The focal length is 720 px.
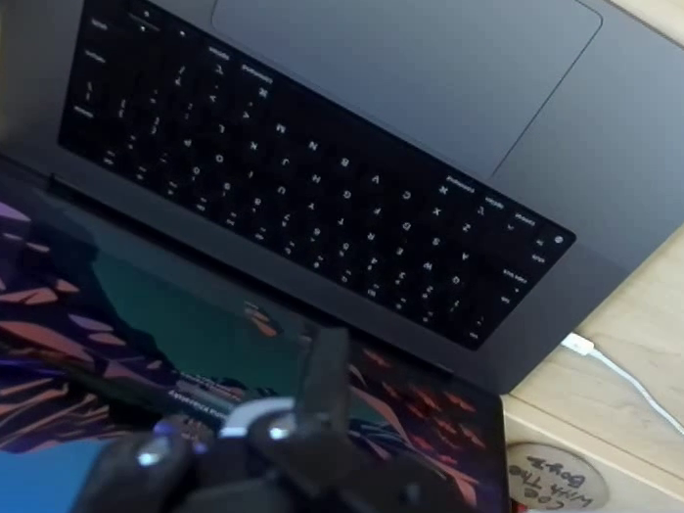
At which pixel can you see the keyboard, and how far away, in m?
(301,166), 0.398 m

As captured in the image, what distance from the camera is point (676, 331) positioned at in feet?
1.392

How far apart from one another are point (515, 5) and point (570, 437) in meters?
0.311

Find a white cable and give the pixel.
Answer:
(654, 401)

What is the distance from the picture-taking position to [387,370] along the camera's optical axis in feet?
1.476

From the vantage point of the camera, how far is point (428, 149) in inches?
14.69

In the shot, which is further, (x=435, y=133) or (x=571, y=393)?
(x=571, y=393)

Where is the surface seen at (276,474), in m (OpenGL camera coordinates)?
(-0.010, -0.032, -0.106)

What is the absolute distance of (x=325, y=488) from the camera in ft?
0.308

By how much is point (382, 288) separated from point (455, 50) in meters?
0.158

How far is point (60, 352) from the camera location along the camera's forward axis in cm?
34.4

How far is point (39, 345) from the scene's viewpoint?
342mm

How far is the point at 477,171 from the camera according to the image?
374 mm

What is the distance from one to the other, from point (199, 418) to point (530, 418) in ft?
0.809

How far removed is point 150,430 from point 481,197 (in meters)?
0.203

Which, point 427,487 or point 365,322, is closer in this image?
point 427,487

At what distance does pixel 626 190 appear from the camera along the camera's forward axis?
0.360m

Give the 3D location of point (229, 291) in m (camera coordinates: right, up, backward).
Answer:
(-0.067, -0.021, -0.440)

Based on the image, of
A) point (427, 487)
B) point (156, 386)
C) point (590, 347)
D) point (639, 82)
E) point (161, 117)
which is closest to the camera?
point (427, 487)
